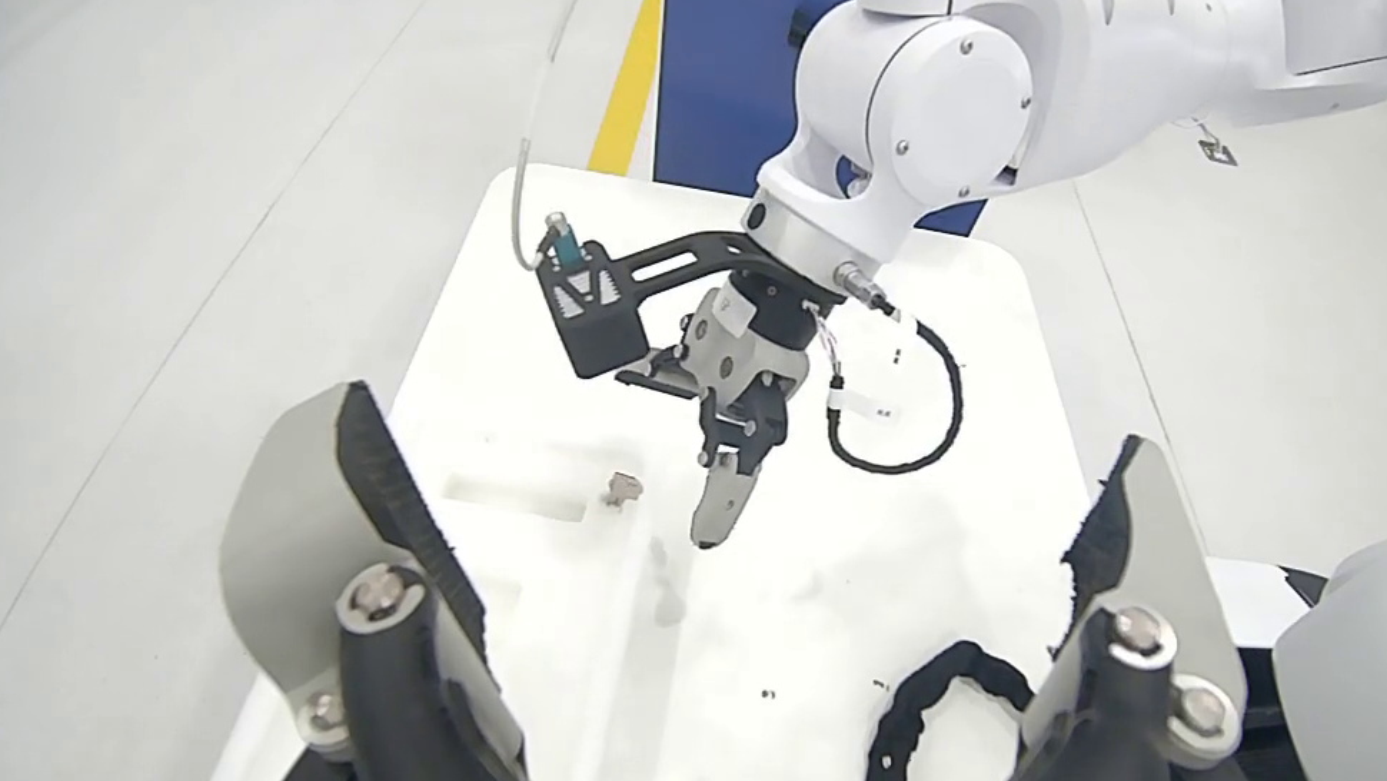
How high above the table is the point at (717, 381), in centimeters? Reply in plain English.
It's 19.6 cm up.
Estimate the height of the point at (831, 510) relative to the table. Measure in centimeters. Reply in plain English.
Its height is 0.0 cm.
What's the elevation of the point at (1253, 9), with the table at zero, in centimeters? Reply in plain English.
It's 38.7 cm up.
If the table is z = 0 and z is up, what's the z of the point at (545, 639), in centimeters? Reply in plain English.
Its height is 2.4 cm.
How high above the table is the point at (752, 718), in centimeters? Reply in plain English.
Its height is 0.0 cm.
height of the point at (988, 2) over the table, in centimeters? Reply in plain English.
Its height is 37.3 cm.
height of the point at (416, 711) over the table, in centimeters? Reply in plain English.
It's 39.4 cm up.
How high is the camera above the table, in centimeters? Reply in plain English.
It's 47.6 cm up.
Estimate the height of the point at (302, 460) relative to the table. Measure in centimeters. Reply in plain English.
Its height is 39.1 cm.
